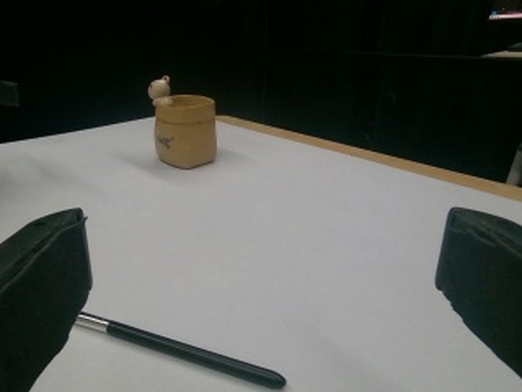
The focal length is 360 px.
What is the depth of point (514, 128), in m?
1.708
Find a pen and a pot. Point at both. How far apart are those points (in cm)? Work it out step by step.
Pen: at (178, 348), depth ~ 18.7 cm
Pot: at (185, 129), depth ~ 42.2 cm
Offset across the image ~ 16.1 cm
Depth offset = 42.2 - 18.7 = 23.5 cm
Distance = sqrt(offset across the image**2 + depth offset**2) = sqrt(16.1**2 + 23.5**2) = 28.5 cm
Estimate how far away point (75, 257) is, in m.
0.073
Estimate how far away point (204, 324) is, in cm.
21.2
